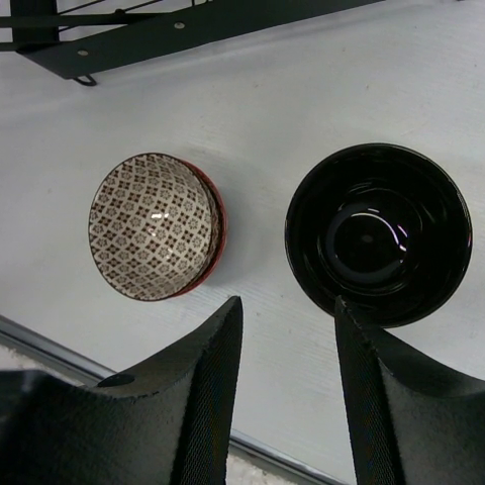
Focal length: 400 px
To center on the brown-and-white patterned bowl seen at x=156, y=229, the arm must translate left.
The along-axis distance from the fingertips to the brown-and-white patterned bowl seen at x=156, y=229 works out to 139 millimetres.
